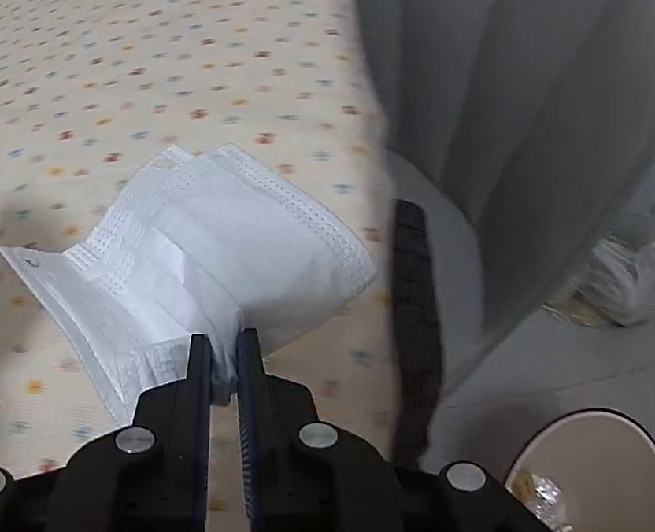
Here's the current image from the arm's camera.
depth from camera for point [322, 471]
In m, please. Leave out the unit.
0.077
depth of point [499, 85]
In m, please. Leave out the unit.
0.470
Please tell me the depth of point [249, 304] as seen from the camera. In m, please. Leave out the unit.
0.124
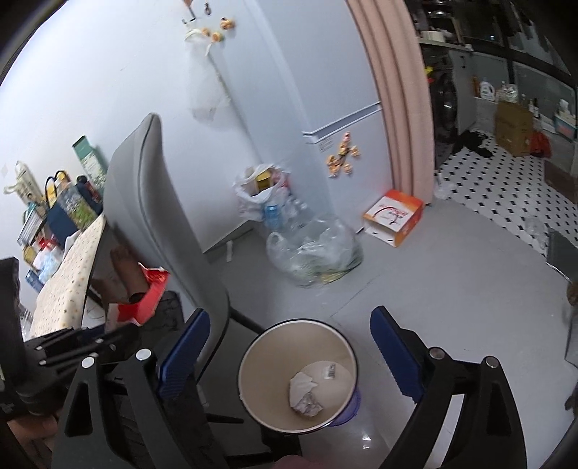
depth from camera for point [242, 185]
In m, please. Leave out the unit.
1.091
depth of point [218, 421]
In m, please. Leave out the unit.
0.552
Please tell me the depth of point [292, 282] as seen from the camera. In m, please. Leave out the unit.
1.034
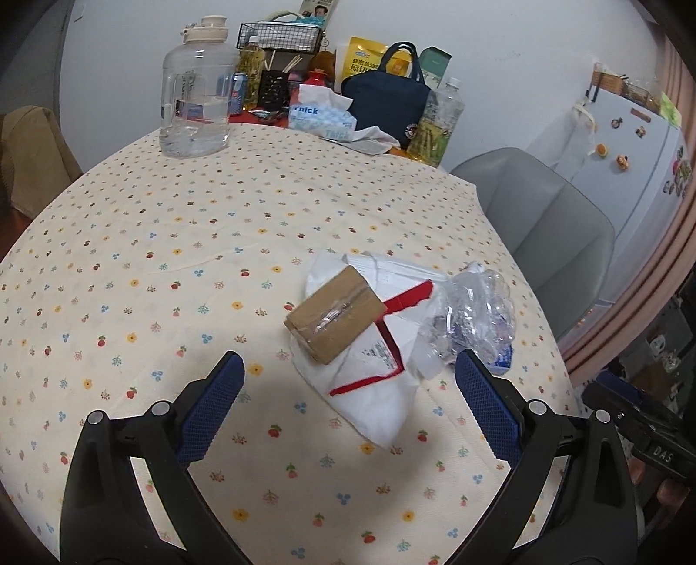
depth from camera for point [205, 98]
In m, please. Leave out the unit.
0.276
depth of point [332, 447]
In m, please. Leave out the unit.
0.126
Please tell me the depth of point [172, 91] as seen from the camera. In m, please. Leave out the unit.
0.244
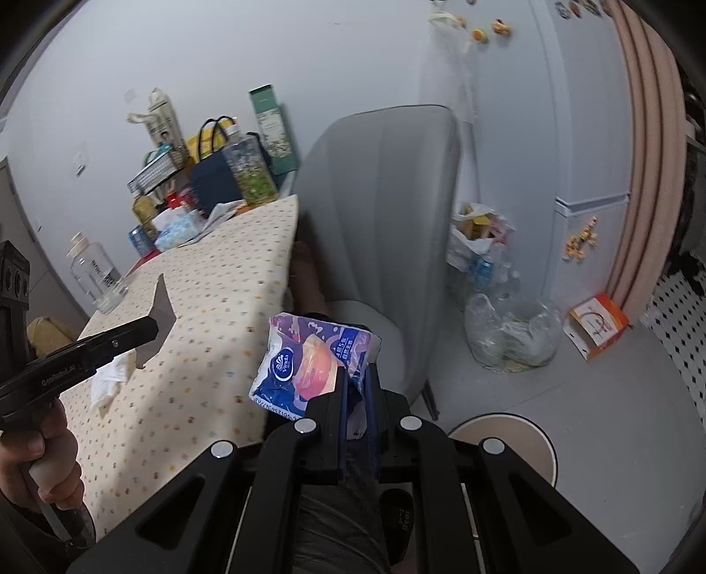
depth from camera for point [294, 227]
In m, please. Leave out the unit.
0.506
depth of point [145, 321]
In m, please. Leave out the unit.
0.153
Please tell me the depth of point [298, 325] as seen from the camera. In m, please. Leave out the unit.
0.148
